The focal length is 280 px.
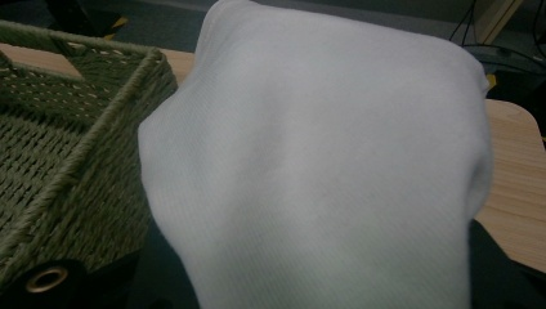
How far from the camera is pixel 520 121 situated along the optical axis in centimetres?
28.3

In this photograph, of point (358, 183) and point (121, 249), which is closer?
point (358, 183)

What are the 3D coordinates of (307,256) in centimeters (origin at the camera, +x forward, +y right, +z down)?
(5.8, 0.7, 2.1)

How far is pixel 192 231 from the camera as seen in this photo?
63mm

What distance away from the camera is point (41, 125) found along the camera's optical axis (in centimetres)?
29.4

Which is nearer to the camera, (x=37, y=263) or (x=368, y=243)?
(x=368, y=243)

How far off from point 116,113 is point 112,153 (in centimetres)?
2.2

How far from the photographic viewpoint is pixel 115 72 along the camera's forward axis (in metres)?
0.204

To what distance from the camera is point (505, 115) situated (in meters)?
0.287

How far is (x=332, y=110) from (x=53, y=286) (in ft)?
0.237

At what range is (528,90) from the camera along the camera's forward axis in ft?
3.528

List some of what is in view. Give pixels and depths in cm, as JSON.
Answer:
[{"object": "cloth", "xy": [322, 160], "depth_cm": 6.4}]

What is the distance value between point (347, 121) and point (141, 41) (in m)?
1.509

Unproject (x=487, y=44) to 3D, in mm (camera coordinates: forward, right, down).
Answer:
(1263, 977, -500)

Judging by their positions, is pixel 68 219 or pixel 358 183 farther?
pixel 68 219

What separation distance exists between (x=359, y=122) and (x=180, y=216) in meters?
0.047

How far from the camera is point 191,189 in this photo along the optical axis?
66 mm

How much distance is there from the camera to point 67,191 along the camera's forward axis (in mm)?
132
